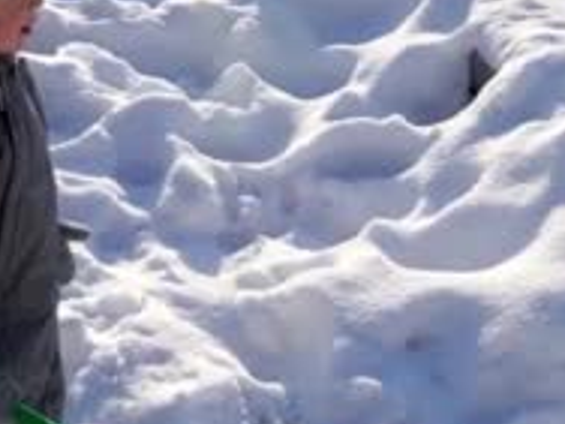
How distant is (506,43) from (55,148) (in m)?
1.43

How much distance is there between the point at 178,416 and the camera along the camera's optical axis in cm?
361

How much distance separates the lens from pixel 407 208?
4290 millimetres

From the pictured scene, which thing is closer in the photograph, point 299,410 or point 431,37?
point 299,410

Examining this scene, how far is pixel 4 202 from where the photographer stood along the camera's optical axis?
278 centimetres

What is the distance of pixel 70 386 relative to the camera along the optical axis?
3727 mm

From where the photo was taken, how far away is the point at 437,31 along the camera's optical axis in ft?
16.4

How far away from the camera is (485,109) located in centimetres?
452

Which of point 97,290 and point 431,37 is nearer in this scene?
point 97,290

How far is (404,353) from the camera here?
3.78 metres

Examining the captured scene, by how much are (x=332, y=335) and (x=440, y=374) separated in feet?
1.01

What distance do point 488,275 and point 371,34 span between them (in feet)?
4.82

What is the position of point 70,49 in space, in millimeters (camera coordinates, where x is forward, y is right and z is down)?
(5124, -707, -541)

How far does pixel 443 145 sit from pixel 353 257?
0.57 metres

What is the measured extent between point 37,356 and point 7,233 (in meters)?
0.29

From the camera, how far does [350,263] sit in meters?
4.06

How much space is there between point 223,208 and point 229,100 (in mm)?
598

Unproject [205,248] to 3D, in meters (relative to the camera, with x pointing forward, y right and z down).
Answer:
(4.28, -0.21, 0.10)

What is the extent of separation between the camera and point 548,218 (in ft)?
13.3

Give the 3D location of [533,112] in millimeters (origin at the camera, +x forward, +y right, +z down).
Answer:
(4454, 729, -288)
